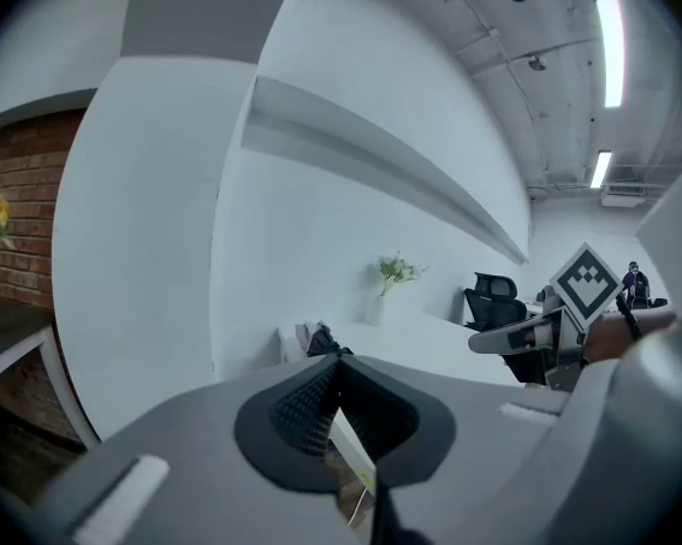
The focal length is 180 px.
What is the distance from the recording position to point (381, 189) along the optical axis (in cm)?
73.0

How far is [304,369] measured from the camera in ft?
0.293

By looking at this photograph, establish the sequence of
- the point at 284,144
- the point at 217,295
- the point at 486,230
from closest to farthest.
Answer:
the point at 217,295 → the point at 284,144 → the point at 486,230

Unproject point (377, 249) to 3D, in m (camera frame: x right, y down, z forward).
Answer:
(0.152, -0.096, 0.749)

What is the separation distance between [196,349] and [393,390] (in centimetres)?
40.8

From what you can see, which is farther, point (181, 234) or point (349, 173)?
point (349, 173)

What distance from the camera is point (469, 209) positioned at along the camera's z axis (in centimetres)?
112.4

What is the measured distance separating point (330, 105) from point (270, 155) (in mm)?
244

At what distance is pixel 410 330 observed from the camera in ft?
2.341

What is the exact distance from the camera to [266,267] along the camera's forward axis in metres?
0.534

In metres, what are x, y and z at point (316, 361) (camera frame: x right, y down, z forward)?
(-0.014, 0.052, 0.099)

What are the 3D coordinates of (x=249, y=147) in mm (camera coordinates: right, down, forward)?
(-282, -386, 454)

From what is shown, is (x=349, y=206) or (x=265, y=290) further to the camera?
(x=349, y=206)

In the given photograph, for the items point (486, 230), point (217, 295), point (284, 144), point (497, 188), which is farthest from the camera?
point (486, 230)

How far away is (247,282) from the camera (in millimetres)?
509

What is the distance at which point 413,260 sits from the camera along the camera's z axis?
880 millimetres

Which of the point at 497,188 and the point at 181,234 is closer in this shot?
the point at 181,234

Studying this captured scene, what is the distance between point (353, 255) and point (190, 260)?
0.526 metres

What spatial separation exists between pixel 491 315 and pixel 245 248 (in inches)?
56.77

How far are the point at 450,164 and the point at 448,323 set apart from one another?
0.813m

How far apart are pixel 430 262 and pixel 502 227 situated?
1.133 metres

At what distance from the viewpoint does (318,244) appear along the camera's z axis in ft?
2.011

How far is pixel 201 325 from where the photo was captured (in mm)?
302
